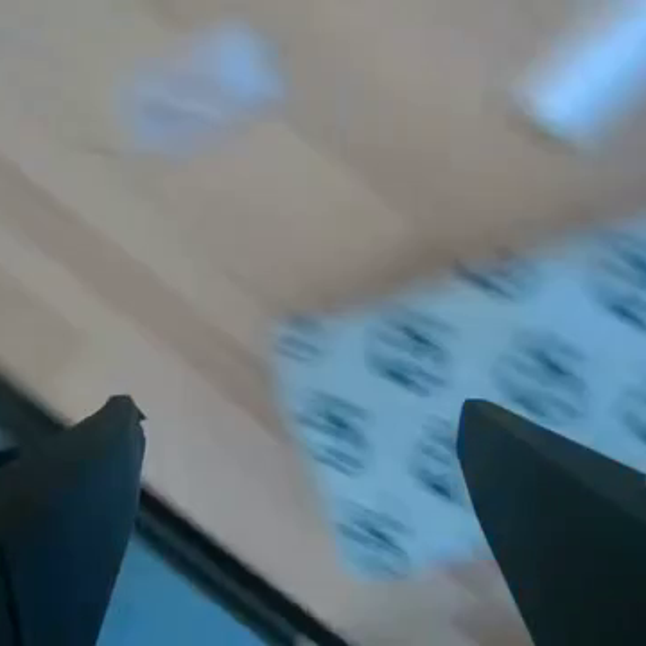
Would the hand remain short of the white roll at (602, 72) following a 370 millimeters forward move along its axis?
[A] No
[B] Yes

A

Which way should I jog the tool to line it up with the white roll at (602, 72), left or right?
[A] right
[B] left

A

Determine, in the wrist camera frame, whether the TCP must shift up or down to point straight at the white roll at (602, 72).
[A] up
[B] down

A

